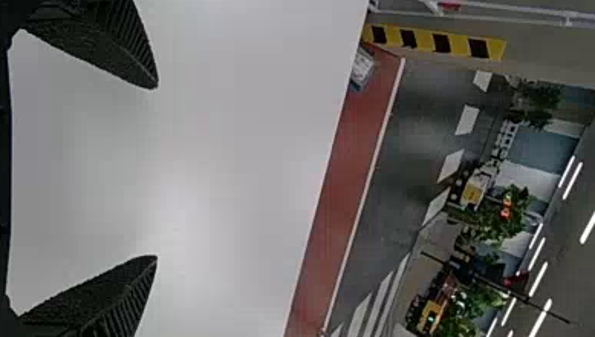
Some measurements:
Operator: Out of the surface at <502, 95> and the surface at <271, 120>, which one is the farther away? Reply in plain English.
Robot: The surface at <502, 95> is the more distant one.
Operator: Out of the surface at <312, 16> and the surface at <500, 149>, which one is the farther away? Reply in plain English.
Robot: The surface at <500, 149> is the more distant one.
Operator: Out of the surface at <303, 294> and the surface at <529, 152>, which one is the farther away? Reply in plain English.
Robot: The surface at <529, 152> is the more distant one.
Operator: How far apart are the surface at <271, 120> and the surface at <502, 95> in real space, point to point? In meters, please. Reply in plain English.
Robot: About 10.74 m.
Operator: How far into the scene is the surface at <312, 124>, counting from the camera? In meters, please. Reply in plain English.
Robot: About 0.45 m from the camera.
